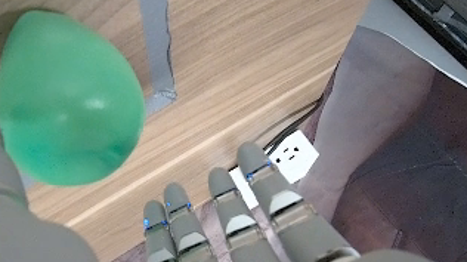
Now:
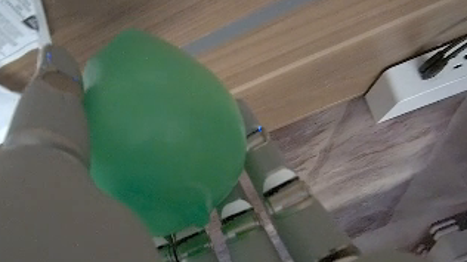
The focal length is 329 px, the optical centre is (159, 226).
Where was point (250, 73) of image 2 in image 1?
[72, 209]
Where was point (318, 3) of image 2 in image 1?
hidden
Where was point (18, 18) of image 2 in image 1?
out of view
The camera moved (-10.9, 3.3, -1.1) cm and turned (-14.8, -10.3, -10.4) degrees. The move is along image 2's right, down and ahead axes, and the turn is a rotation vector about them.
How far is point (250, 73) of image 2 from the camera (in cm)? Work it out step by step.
Same point in image 1: (72, 209)
Lens distortion: small, but non-square pixels can throw off triangulation
Estimated depth ≈ 33.4 cm
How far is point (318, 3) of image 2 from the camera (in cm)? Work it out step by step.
Same point in image 1: hidden, so can't triangulate
Estimated depth ≈ 26.7 cm
